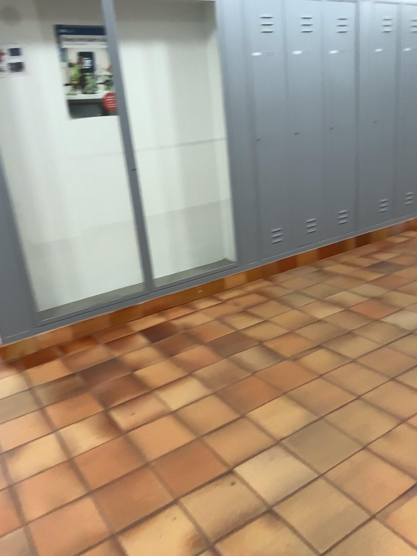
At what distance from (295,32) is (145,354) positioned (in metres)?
2.73

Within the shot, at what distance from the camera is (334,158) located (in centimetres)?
424

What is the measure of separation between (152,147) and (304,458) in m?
2.61

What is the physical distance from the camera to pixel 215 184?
3992 mm

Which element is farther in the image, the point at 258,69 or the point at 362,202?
the point at 362,202

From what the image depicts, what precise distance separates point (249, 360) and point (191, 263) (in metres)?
1.52

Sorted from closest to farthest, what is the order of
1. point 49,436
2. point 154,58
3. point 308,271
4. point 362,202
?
point 49,436, point 154,58, point 308,271, point 362,202

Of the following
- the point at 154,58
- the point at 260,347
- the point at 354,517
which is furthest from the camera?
the point at 154,58

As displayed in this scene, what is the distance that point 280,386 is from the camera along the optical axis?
238cm

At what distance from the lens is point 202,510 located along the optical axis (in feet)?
5.52

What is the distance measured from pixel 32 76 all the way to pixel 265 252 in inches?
88.2

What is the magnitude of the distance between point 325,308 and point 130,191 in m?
1.72

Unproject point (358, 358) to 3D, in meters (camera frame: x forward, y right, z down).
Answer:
(2.56, 0.84, 0.48)

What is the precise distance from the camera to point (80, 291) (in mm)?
3570

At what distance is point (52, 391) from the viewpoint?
2574 mm

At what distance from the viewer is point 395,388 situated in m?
2.26

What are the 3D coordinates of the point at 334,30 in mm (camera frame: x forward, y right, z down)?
(3818, 1053, -2003)

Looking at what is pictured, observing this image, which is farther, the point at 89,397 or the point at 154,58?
the point at 154,58

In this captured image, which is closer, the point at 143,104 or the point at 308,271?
the point at 143,104

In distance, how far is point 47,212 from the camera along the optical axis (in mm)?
3307

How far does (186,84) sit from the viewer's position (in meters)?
3.66

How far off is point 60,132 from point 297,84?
195cm

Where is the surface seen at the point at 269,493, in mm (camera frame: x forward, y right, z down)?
(1726, 232, 829)
